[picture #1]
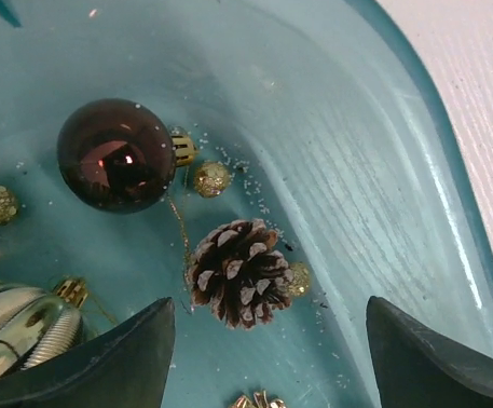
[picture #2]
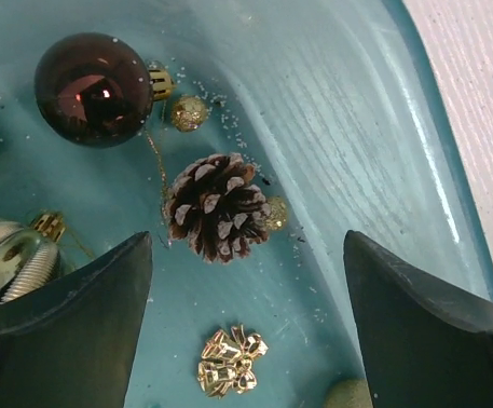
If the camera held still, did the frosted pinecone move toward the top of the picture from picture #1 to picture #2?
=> Yes.
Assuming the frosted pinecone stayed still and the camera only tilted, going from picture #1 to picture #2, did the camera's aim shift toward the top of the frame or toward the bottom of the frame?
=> Toward the bottom of the frame.
